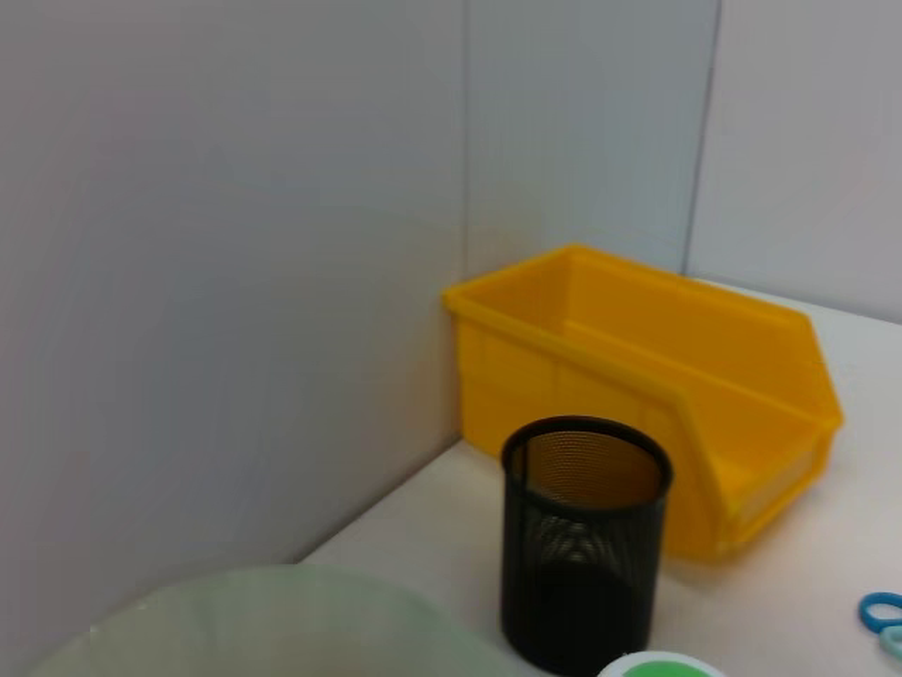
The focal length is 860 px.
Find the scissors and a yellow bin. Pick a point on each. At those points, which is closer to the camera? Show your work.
Scissors: at (888, 628), depth: about 45.4 cm
Yellow bin: at (756, 409), depth: about 56.6 cm
Comparison: 45.4 < 56.6
Closer: scissors
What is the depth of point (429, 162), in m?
0.518
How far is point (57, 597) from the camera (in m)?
0.385
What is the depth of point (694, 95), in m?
0.821
